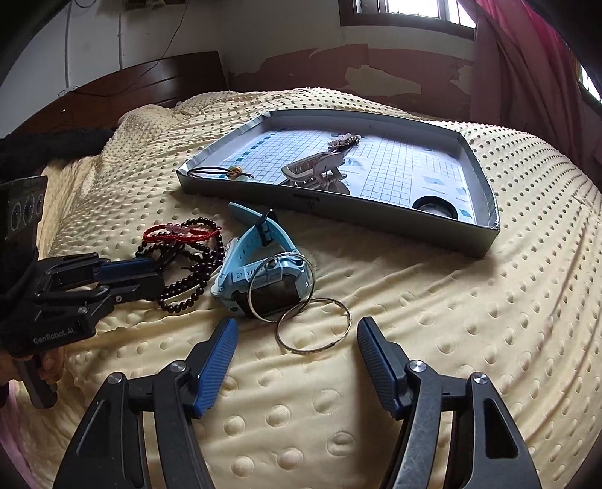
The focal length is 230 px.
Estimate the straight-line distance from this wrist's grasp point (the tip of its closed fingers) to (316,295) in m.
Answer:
0.026

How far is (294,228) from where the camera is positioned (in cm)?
19.0

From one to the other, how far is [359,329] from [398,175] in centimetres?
19.6

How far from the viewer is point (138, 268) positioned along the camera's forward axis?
0.459ft

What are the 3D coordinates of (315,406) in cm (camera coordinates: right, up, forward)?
(0.8, -6.5, 9.0)

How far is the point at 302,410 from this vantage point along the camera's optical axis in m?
0.089

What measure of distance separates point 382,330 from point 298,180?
14.1cm

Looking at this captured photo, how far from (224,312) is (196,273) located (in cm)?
4.5

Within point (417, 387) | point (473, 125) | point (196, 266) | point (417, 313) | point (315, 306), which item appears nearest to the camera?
point (417, 387)

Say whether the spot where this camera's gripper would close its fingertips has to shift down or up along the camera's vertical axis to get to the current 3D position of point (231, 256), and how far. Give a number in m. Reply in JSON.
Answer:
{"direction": "up", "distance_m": 0.040}

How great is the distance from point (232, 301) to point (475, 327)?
14.4cm

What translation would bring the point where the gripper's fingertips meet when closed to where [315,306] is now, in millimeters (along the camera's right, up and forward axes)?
(10, 10, 11)

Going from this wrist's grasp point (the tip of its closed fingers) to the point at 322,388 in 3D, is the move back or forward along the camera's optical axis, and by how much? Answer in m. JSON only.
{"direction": "back", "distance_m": 0.033}

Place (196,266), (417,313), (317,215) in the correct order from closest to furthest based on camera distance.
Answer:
(417,313) → (196,266) → (317,215)

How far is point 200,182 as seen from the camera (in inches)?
8.87

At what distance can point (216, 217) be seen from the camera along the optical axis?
0.679 feet

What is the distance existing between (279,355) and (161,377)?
0.065 metres

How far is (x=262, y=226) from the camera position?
0.170 m

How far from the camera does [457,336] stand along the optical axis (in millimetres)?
99

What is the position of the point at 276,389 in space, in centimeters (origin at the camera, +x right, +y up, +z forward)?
(-1.0, -6.1, 9.9)

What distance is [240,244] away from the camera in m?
0.160

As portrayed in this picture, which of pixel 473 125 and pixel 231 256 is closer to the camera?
pixel 231 256

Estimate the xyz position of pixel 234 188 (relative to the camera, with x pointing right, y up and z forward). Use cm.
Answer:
(-6.0, 7.1, 20.9)

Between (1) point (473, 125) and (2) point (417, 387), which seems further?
(1) point (473, 125)

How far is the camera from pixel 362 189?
219 millimetres

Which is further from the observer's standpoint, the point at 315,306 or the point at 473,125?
the point at 473,125

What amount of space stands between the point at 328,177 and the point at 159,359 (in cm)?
19.5
